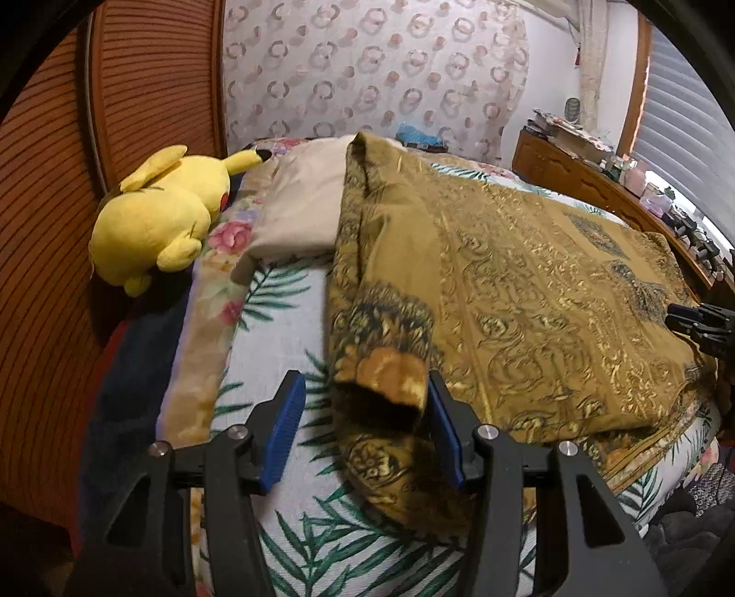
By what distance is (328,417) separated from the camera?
119 millimetres

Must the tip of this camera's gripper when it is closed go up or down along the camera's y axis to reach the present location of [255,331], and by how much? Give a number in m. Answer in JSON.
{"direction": "up", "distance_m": 0.020}

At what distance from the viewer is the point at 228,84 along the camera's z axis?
1.35 m

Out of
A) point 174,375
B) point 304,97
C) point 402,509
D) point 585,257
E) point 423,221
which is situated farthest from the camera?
point 304,97

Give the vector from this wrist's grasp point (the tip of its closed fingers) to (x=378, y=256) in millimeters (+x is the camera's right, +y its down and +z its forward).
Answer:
(8, -60, 16)

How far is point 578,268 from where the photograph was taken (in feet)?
0.69

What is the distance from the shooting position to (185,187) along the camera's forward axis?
457 millimetres

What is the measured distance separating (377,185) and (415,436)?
0.577 ft

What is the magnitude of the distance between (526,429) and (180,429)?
399 millimetres

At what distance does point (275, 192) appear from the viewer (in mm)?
229

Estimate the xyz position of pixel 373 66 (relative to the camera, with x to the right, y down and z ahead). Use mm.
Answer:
(64, -1624, 1409)

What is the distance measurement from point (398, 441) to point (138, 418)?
0.41m

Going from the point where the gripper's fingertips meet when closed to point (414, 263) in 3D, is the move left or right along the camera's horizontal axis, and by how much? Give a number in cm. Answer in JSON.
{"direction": "right", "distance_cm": 2.7}

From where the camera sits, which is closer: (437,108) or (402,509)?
(402,509)

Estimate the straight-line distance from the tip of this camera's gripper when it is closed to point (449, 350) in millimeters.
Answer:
48

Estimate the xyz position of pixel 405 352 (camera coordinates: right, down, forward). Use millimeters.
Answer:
(16, 18, 108)

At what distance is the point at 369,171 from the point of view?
226 mm

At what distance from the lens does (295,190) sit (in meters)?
0.22

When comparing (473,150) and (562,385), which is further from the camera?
(473,150)

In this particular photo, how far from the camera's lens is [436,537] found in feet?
0.27

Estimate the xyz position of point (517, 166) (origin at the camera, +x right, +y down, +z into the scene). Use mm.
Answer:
(1280, -1164, 1911)

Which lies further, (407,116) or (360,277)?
(407,116)

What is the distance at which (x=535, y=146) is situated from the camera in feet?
5.30

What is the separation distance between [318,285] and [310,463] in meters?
0.11

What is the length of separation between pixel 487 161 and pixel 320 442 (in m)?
2.39

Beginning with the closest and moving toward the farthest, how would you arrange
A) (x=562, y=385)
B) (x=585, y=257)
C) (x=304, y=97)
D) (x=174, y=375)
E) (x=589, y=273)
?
1. (x=562, y=385)
2. (x=589, y=273)
3. (x=585, y=257)
4. (x=174, y=375)
5. (x=304, y=97)

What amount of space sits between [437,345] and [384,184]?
0.13 m
